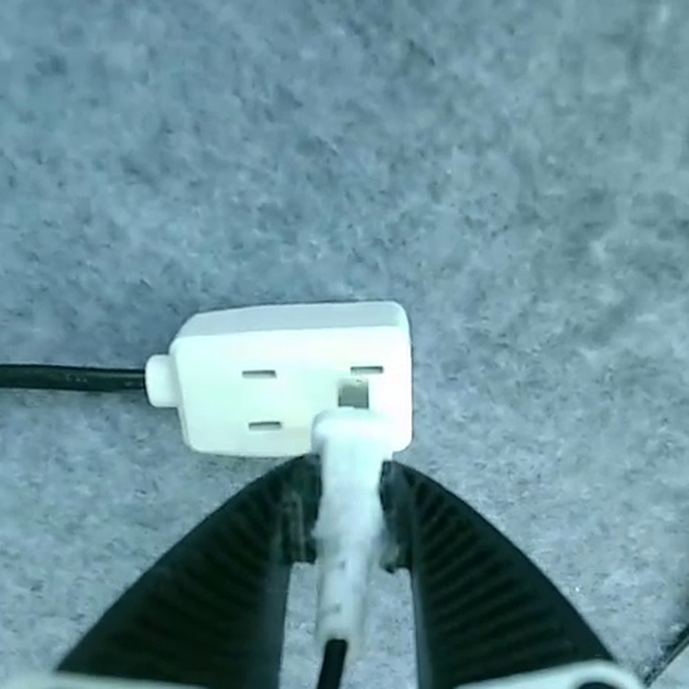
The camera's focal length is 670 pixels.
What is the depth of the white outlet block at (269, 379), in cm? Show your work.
Physical size ≈ 5.7 cm
Opposite edges: (145, 379), (410, 379)
Size in the image = 410 − 145 = 265 px
Distance from the camera = focal length × physical size ÷ size in the image = 670 × 5.7 ÷ 265 = 14.4 cm
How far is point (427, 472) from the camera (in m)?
0.172
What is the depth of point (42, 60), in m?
0.129
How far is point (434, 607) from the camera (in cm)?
9.4
